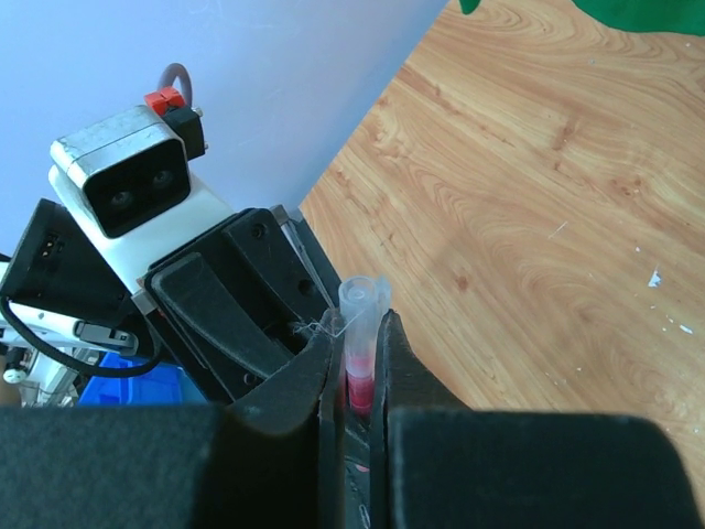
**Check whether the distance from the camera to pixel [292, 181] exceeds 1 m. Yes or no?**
no

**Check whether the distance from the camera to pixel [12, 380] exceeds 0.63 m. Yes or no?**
yes

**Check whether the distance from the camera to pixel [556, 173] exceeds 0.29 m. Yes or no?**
yes

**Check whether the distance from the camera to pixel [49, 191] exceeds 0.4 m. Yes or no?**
yes

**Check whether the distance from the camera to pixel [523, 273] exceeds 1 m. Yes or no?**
no

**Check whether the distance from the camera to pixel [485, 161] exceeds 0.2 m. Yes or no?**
yes

